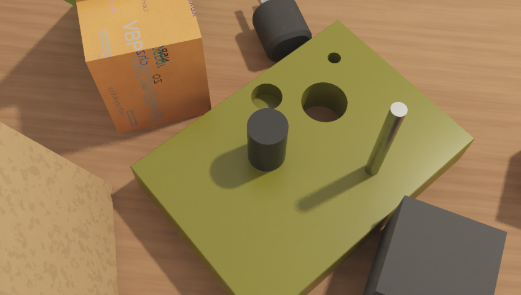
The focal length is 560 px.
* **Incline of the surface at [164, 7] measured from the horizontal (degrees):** 0
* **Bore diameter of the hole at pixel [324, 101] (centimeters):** 2.7
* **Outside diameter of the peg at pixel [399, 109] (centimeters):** 0.8
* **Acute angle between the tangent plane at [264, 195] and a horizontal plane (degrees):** 0
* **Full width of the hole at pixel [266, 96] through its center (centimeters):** 1.8
